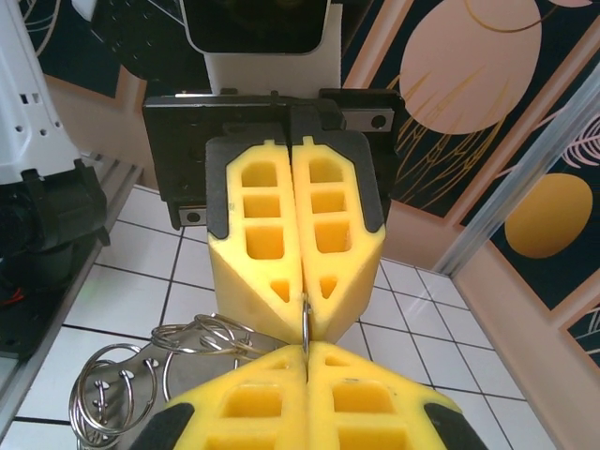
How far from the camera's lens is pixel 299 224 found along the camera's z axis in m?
0.107

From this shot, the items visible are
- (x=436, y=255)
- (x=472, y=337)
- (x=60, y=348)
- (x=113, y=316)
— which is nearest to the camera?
(x=60, y=348)

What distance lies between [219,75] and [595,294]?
0.719 m

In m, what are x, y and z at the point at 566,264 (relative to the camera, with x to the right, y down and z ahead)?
(0.483, 0.065, 0.664)

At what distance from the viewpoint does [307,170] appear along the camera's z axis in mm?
115

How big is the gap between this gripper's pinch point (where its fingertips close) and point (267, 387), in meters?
0.025

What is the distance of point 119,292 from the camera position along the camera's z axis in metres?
0.452

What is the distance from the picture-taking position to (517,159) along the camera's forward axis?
76.6 cm

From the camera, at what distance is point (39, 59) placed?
22.34 inches

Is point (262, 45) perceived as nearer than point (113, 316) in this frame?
Yes

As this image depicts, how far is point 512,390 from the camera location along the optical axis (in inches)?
24.46

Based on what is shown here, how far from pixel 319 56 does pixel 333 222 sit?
0.229 feet

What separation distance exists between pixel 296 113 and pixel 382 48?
57.2 cm

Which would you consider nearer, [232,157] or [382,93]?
[232,157]

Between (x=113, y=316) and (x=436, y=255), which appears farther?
(x=436, y=255)

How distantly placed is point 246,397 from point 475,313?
0.817 m

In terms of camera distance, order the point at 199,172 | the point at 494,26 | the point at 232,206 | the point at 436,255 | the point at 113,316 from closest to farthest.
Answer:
the point at 232,206 → the point at 199,172 → the point at 113,316 → the point at 494,26 → the point at 436,255

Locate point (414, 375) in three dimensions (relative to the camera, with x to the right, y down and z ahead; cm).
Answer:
(17.2, 21.9, 55.2)

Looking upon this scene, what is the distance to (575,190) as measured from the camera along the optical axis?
2.251ft

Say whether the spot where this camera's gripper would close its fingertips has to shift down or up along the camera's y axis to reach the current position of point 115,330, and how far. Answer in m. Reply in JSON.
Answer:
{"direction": "down", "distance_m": 0.079}

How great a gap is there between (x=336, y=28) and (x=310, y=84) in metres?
0.025

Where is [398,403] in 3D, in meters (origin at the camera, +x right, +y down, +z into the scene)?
(0.017, 0.030, 0.063)

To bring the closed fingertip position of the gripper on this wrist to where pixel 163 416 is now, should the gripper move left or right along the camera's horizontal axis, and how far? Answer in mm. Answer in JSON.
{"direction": "left", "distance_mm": 25}

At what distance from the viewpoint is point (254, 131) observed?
12.6cm

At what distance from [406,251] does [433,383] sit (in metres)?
0.371

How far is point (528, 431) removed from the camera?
557 mm

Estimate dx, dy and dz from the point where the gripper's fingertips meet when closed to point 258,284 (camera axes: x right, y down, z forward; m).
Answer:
(-0.013, -0.020, 0.003)
